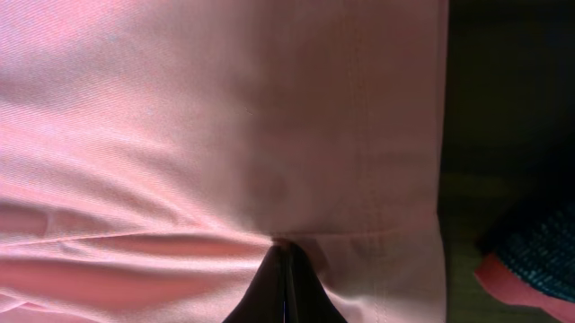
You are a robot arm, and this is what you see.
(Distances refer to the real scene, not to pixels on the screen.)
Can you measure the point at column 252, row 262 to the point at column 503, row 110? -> Best guess: 8.6 cm.
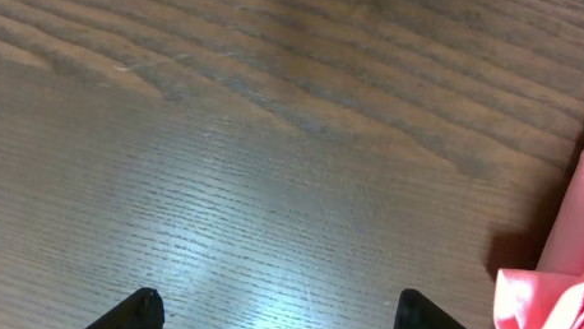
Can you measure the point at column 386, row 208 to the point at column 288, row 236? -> Best guess: 5.6 cm.
